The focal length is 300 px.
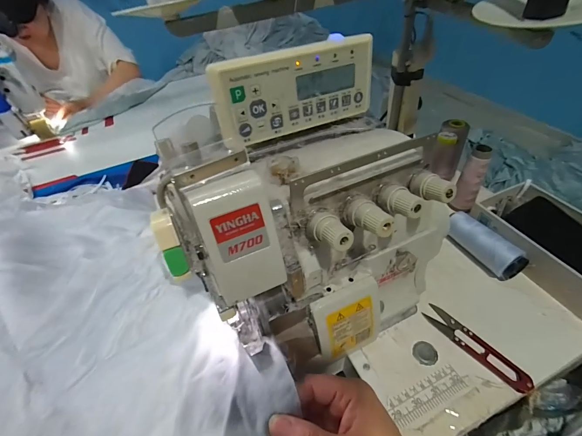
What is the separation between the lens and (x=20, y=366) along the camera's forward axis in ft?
1.03

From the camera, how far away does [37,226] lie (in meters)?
0.48

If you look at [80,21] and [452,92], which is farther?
[452,92]

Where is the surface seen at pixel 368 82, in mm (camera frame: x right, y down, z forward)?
(75, -131, 290)

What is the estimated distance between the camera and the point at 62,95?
1.03 meters

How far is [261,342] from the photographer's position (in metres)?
0.25

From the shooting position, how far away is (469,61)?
187.2 centimetres

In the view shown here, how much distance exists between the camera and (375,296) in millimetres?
299

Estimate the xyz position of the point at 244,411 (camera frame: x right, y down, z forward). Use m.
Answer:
(-0.034, 0.142, 0.221)

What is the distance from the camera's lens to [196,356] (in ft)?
0.80

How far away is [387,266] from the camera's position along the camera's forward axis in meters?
0.31

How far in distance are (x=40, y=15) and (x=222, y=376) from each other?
1.21 m

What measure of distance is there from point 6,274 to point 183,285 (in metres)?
0.27

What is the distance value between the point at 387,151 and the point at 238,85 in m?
0.13

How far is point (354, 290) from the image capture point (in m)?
0.29

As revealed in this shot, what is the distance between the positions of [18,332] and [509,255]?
589 mm

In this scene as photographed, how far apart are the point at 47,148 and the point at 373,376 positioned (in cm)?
100.9

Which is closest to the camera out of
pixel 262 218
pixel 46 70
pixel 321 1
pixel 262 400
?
pixel 262 218

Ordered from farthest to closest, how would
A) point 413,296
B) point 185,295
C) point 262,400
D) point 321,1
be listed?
1. point 321,1
2. point 413,296
3. point 185,295
4. point 262,400

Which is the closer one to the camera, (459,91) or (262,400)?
(262,400)

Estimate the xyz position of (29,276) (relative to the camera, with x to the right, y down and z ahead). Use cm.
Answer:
(-33.6, 7.5, 38.7)

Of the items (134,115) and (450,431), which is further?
(134,115)

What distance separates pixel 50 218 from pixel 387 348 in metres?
0.57
